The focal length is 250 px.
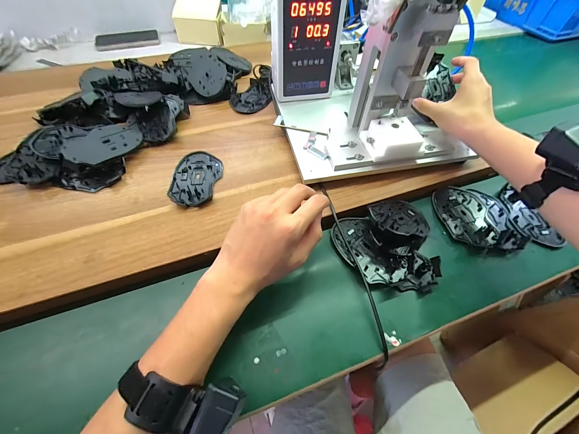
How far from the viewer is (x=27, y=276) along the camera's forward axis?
0.299 meters

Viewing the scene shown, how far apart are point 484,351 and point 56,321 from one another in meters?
0.891

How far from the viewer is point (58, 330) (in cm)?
28.9

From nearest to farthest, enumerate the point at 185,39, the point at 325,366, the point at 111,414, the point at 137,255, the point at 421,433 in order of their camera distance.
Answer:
1. the point at 111,414
2. the point at 325,366
3. the point at 137,255
4. the point at 421,433
5. the point at 185,39

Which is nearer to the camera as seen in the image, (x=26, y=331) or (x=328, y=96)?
(x=26, y=331)

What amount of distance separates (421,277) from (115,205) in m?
0.440

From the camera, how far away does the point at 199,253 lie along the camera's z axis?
0.328 meters

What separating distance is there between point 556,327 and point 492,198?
0.454 meters

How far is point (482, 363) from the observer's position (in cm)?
65.5

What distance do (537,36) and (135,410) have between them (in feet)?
4.449

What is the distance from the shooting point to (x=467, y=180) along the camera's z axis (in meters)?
0.415

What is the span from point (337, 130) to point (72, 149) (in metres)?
0.418

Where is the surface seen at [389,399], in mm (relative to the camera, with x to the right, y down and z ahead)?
(167, 307, 427)

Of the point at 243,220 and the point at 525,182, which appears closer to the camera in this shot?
the point at 243,220

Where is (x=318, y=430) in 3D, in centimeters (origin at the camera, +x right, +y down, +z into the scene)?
(4.3, 31.3, 37.3)

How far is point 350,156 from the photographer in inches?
15.22

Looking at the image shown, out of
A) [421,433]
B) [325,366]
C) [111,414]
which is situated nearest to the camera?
[111,414]

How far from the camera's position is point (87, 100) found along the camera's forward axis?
1.483ft

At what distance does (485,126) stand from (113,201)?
1.727ft

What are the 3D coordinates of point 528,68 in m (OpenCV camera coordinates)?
(0.828, -0.514, 0.883)

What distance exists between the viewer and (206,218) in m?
0.359

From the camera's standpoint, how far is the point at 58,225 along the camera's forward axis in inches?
13.56

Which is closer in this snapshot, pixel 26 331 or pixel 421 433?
pixel 26 331
